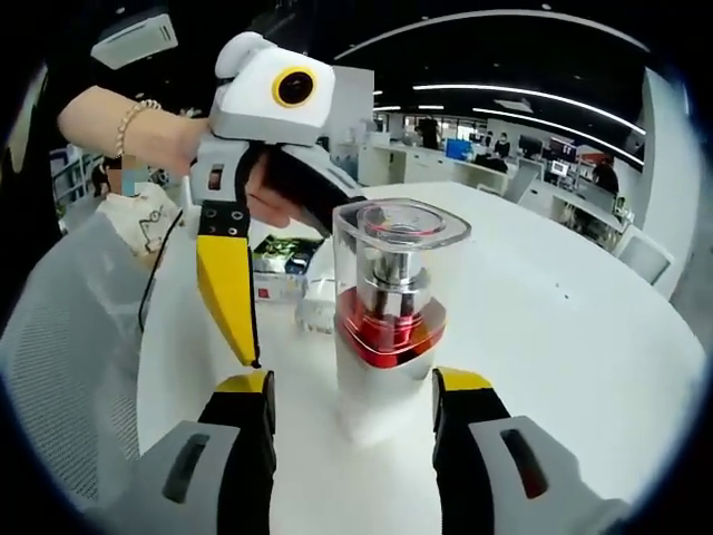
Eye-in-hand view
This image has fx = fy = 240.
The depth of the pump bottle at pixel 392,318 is 0.08 m.
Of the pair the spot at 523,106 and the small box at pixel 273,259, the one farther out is the spot at 523,106.
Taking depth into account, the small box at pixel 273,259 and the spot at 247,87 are 0.30 m apart.
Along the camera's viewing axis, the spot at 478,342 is 0.23 m out.
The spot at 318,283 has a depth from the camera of 0.28 m.
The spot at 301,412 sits 0.17 m from the camera.
